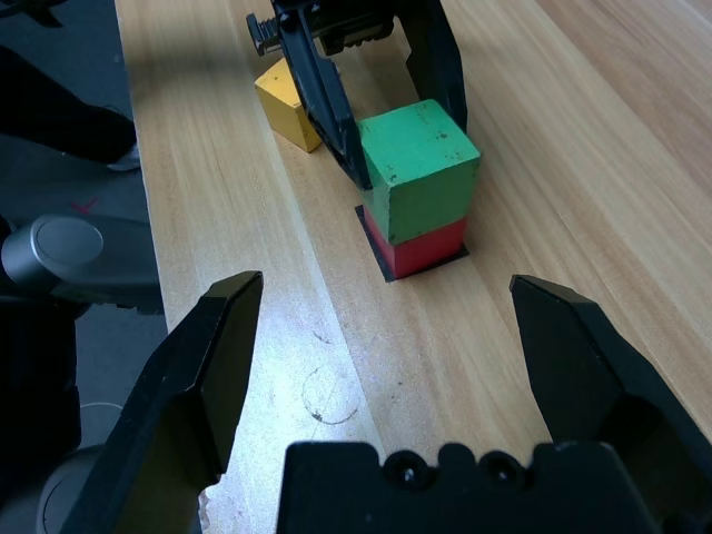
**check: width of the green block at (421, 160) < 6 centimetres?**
Yes.

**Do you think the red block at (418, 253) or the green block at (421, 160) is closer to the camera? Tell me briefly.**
Going with the green block.

